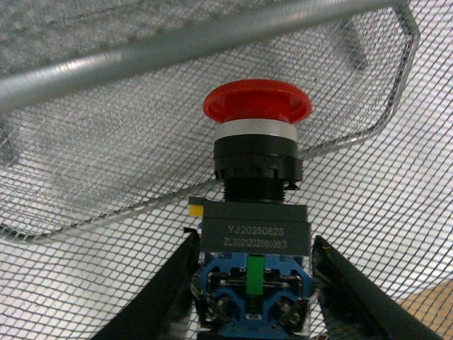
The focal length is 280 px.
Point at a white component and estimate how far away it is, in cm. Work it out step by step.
Pixel: (241, 127)
Opposite edges: (216, 129), (296, 130)
Apparent span = sqrt((296 - 216)**2 + (130 - 129)**2) = 80 px
Real span ~ 2.5 cm
Distance from the camera = focal length * real span / apparent span = 280 * 2.5 / 80 = 8.8 cm
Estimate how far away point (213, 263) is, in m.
0.083
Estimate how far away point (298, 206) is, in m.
0.085
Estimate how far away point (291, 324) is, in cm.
8.3
